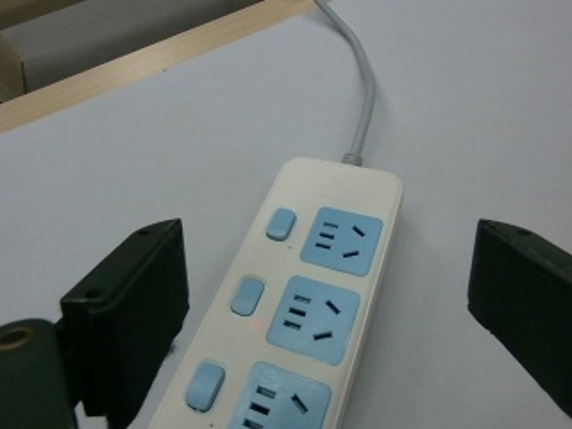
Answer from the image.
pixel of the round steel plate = Round steel plate not visible.
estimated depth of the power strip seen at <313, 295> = 18 centimeters.
